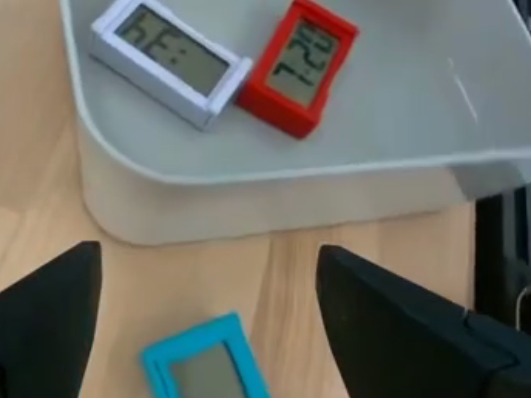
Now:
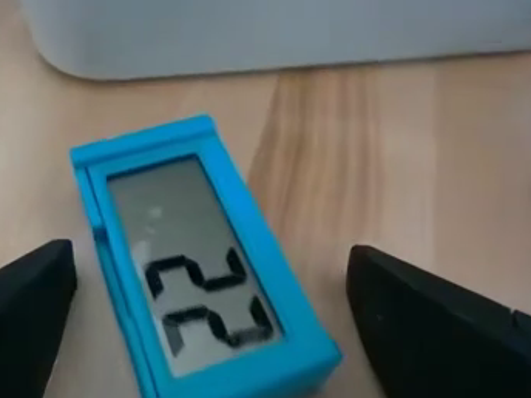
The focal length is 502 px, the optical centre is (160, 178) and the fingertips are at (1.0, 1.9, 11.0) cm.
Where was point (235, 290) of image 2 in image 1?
out of view
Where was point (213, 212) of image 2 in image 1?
[238, 390]
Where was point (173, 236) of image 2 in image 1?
out of view
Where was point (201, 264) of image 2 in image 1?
out of view
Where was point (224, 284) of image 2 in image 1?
out of view
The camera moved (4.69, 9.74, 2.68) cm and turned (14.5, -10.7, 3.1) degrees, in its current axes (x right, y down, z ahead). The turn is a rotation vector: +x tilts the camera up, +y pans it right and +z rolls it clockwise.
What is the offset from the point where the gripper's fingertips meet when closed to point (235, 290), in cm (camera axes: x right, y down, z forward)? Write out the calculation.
Same point in image 1: out of view, so can't triangulate
Depth by eye ≈ 9.5 cm
Right of the camera = (x − centre x) × depth / focal length = (235 − 160) × 9.5 / 502 = 1.4 cm
Down from the camera = (y − centre y) × depth / focal length = (290 − 178) × 9.5 / 502 = 2.1 cm
Offset = (right, down, depth) − fingertips = (1.4, 2.1, 9.5) − (1.0, 1.9, 11.0) = (0.4, 0.2, -1.5) cm
Between the fingers? yes
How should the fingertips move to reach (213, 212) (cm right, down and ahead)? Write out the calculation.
Same point in image 1: (238, 390)
Lens distortion: small
Corrected for the turn = (238, 390) rotated by (-14.5, 10.7, -3.1) degrees = (379, 572)
Parallax in y = 572 − 212 = 360 px
Pixels from centre = 572 − 178 = 394 px
Depth = (focal length × move down − pixels from centre × move ahead) / parallax = (502 × 9.74 − 394 × 2.68) / 360 = (4889.48 − 1055.92) / 360 = 3833.56 / 360 = 10.6 cm
Right of the camera = (x − centre x) × depth / focal length = (213 − 160) × 10.6 / 502 = 1.1 cm
Down from the camera = (y − centre y) × depth / focal length = (212 − 178) × 10.6 / 502 = 0.7 cm
Offset = (right, down, depth) − fingertips = (1.1, 0.7, 10.6) − (1.0, 1.9, 11.0) = (0.1, -1.2, -0.4) cm
Between the fingers? maybe
